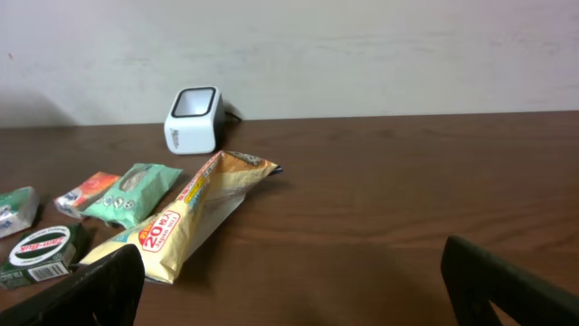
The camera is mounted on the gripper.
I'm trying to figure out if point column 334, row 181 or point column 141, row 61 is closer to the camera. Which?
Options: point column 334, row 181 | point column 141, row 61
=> point column 334, row 181
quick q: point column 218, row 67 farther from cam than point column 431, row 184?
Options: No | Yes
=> Yes
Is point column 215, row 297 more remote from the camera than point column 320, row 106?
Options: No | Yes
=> No
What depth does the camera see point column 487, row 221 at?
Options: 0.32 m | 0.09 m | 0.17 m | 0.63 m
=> 0.32 m
